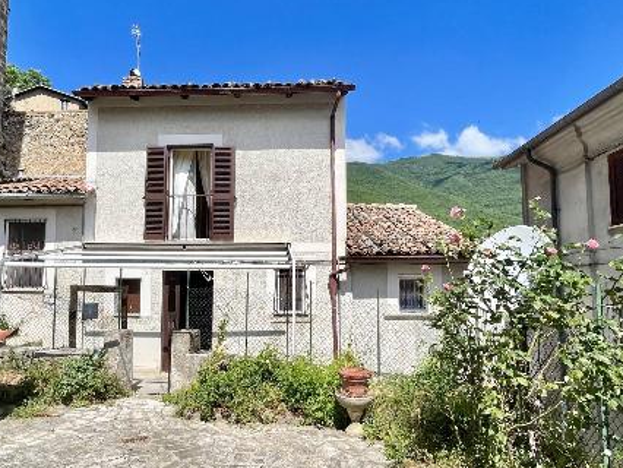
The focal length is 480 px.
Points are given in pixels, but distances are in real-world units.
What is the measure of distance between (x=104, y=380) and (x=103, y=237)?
5.49 meters

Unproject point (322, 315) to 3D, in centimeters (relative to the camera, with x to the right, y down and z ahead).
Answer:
(33, 253, 1514)

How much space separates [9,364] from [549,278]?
1248cm

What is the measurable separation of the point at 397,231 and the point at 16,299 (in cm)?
1294

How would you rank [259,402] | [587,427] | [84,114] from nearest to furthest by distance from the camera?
1. [587,427]
2. [259,402]
3. [84,114]

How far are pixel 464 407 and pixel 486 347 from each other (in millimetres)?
1054

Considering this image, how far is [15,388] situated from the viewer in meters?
11.3

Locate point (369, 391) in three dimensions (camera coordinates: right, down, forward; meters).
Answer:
(1.22, 3.34, 10.35)

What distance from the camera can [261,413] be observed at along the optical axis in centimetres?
1055

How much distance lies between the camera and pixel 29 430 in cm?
942

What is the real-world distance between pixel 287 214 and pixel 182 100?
511 cm

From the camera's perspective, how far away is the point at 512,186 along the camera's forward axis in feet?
183

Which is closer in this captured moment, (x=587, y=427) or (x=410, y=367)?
(x=587, y=427)

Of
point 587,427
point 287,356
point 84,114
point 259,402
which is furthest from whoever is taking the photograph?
point 84,114

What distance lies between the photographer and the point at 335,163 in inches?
614

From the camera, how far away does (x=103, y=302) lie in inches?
603

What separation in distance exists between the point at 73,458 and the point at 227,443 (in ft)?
8.53

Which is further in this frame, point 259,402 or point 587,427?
point 259,402

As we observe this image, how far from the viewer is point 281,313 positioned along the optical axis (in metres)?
15.1

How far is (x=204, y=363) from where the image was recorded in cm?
1202

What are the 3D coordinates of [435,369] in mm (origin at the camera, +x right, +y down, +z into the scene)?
(2130, 2336, 8425)

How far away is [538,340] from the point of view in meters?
6.17
